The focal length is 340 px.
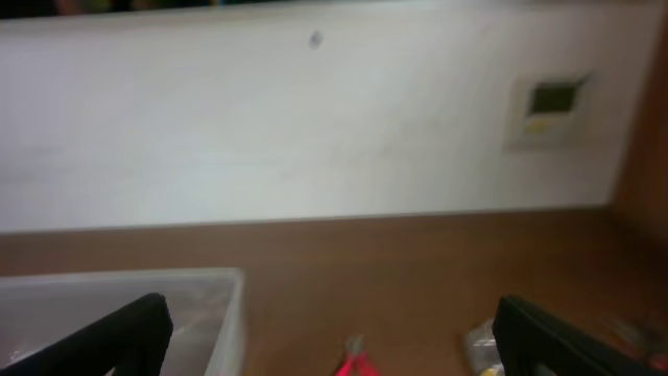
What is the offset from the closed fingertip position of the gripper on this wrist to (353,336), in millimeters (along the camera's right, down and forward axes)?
(28, 150, 322)

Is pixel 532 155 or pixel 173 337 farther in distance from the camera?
pixel 532 155

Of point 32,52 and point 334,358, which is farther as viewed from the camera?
point 32,52

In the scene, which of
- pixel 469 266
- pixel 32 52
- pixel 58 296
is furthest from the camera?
pixel 32 52

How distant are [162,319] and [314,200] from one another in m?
0.597

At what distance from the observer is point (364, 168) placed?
0.667 metres

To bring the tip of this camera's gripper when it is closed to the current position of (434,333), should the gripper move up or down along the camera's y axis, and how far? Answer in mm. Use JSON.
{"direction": "down", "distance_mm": 146}

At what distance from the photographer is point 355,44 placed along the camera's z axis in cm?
57.9

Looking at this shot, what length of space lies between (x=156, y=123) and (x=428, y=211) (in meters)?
0.556

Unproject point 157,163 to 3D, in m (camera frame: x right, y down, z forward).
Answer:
(-0.334, -0.045, 0.648)

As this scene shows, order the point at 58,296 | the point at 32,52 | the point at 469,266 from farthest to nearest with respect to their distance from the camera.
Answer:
the point at 32,52, the point at 469,266, the point at 58,296

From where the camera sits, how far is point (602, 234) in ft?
1.952

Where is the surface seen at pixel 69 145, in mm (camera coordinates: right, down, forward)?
(-491, -77, 629)

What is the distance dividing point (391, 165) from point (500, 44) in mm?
281

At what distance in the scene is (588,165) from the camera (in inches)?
26.57

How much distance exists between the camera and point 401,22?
0.567 metres

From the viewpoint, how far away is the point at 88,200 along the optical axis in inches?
26.42

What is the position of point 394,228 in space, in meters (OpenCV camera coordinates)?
(0.120, 0.079, 0.645)

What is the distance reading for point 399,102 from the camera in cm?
61.9

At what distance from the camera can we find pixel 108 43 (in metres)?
0.567

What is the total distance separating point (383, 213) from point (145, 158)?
0.479 m

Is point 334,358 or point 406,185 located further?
point 406,185

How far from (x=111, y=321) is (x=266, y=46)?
0.574m

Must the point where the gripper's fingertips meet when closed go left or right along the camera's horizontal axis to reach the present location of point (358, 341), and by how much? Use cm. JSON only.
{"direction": "right", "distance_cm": 3.4}

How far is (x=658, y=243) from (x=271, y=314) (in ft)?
2.101

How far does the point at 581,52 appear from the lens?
0.590m

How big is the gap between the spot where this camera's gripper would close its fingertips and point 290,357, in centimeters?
34.5
